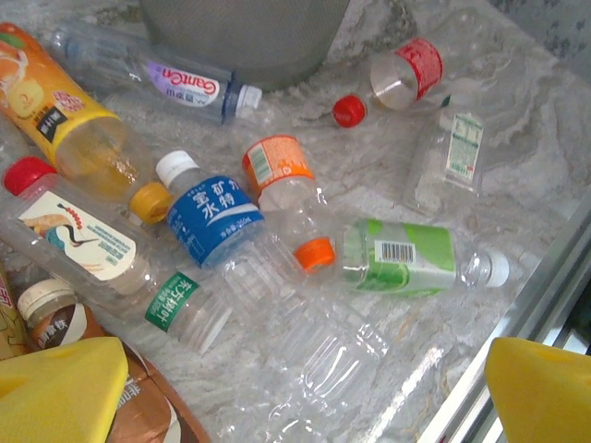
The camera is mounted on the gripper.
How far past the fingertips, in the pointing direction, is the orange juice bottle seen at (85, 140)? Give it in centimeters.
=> 19.2
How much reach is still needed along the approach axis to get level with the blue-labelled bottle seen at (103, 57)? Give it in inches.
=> 11.1
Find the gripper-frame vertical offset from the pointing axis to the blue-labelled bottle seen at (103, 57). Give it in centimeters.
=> up 6.6
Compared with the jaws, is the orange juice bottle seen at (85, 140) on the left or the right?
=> left
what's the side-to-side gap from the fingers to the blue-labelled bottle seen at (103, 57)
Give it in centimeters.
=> left 18.0
